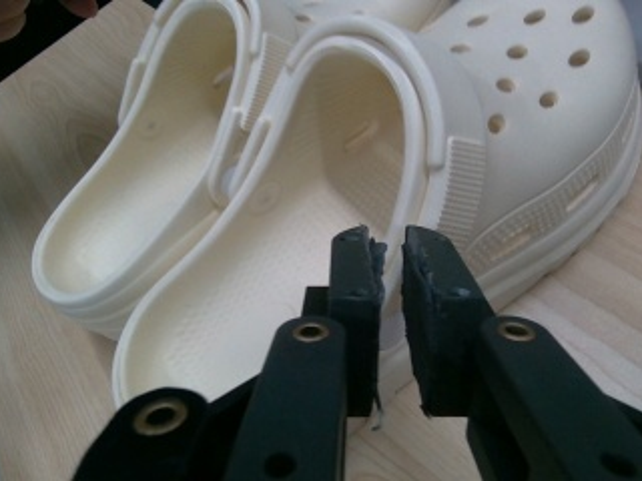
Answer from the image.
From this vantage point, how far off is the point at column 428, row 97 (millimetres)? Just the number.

118

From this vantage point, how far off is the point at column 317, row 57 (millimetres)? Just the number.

144

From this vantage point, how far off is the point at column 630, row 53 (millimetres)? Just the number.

153

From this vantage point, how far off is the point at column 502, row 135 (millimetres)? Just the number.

138

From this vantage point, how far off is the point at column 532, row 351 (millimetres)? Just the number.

63

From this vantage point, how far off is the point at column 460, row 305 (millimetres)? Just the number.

73

